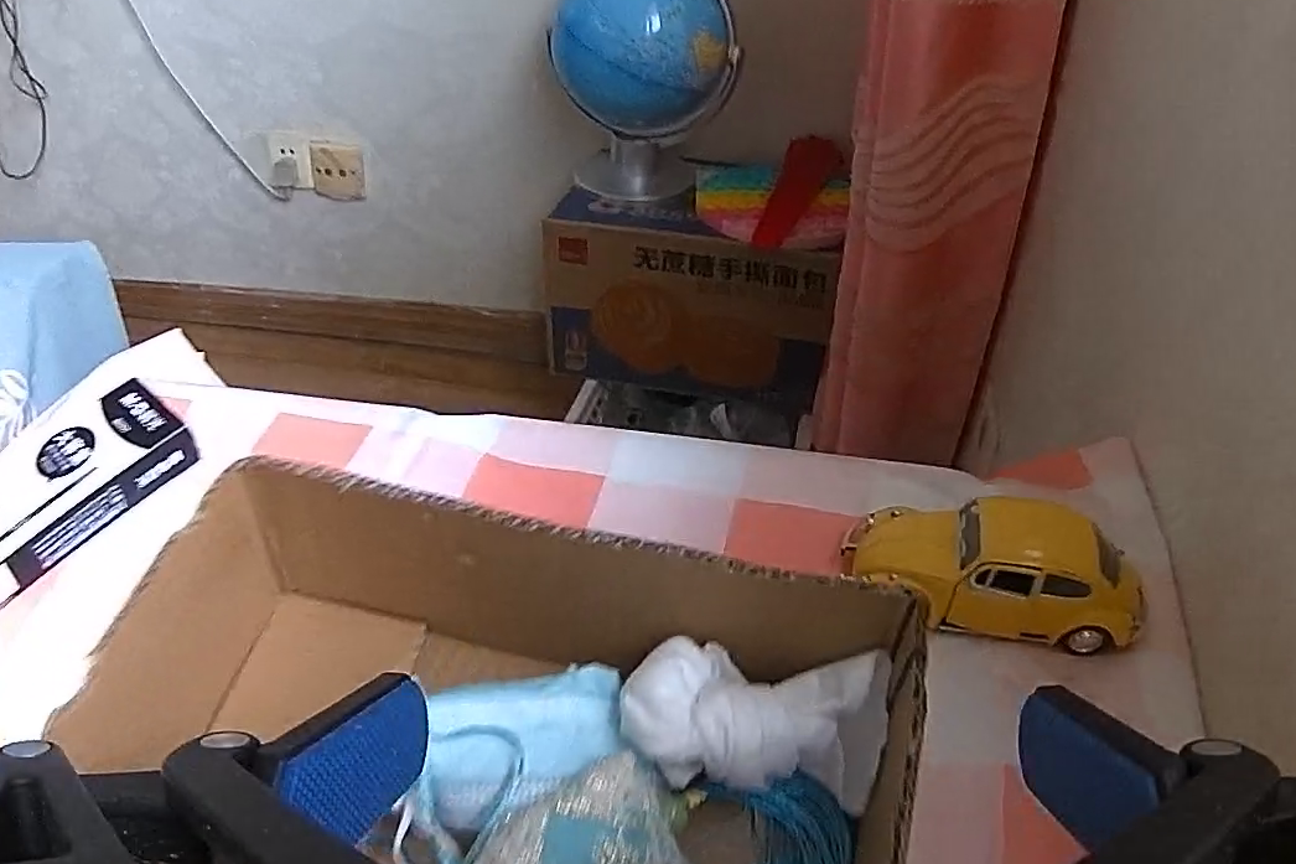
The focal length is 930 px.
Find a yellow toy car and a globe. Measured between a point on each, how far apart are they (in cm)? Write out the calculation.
Yellow toy car: at (995, 567), depth: about 31.9 cm
Globe: at (644, 35), depth: about 86.1 cm
Difference in the image plane: about 51.2 cm
Depth difference = 86.1 - 31.9 = 54.2 cm
Total distance = sqrt(difference in the image plane^2 + depth difference^2) = sqrt(51.2^2 + 54.2^2) = 74.6 cm
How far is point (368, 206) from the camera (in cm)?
124.3
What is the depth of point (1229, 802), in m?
0.074
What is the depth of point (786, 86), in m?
1.069
